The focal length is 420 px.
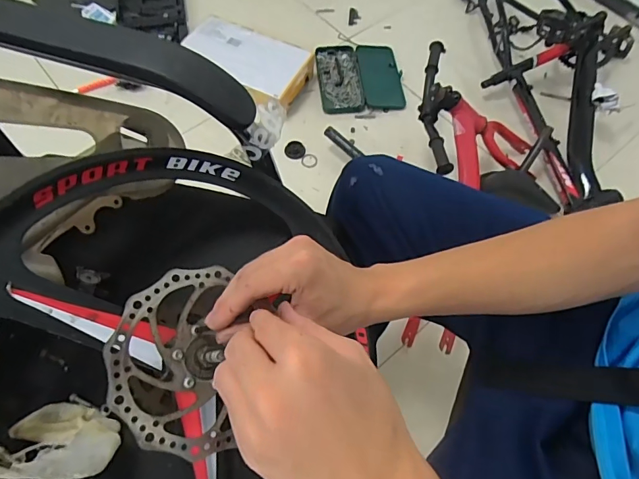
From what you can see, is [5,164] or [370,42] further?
[370,42]

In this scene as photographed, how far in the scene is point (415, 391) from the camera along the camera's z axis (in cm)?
85.1

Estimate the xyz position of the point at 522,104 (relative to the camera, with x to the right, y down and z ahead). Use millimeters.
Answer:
(564, -377, 1182)

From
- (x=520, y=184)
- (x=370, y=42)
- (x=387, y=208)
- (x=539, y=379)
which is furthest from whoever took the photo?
(x=370, y=42)

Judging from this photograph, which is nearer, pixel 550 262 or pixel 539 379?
pixel 550 262

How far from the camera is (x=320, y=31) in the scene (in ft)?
4.72

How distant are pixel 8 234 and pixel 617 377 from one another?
0.53m

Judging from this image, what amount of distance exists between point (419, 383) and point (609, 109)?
86.7cm

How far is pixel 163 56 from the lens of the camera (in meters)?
0.39

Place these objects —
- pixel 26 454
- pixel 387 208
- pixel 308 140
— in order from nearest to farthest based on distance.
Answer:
1. pixel 26 454
2. pixel 387 208
3. pixel 308 140

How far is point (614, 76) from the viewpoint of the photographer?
1.31 metres

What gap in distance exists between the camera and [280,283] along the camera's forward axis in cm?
29.9

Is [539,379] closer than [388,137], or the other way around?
[539,379]

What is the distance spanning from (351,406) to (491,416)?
10.79 inches

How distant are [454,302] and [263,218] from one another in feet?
0.89

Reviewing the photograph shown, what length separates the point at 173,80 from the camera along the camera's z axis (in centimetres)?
38.2

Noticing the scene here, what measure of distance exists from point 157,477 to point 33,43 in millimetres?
425

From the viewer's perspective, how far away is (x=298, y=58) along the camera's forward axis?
3.979 feet

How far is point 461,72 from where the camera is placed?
1.43 metres

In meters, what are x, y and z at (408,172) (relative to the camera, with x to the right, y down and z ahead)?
(0.111, -0.083, 0.528)

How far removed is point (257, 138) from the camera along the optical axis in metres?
0.45

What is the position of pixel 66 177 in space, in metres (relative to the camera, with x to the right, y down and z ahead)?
(-0.223, -0.054, 0.375)

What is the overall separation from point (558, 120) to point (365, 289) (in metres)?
1.22
